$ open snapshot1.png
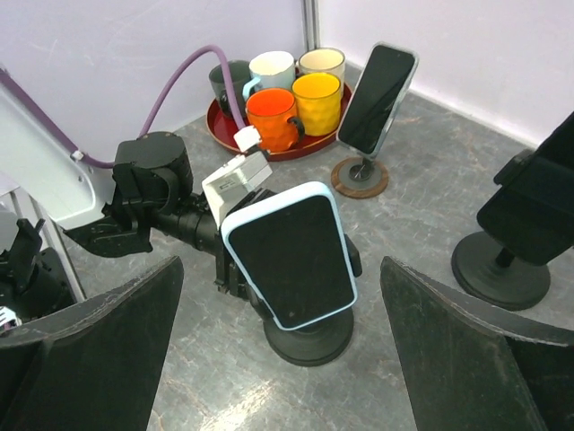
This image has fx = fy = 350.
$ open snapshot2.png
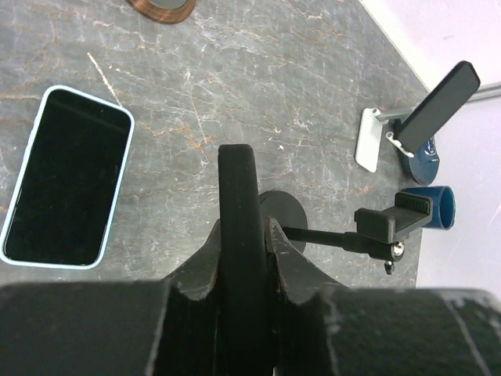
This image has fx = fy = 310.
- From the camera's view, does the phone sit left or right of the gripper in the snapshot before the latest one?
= right
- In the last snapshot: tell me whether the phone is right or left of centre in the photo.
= left
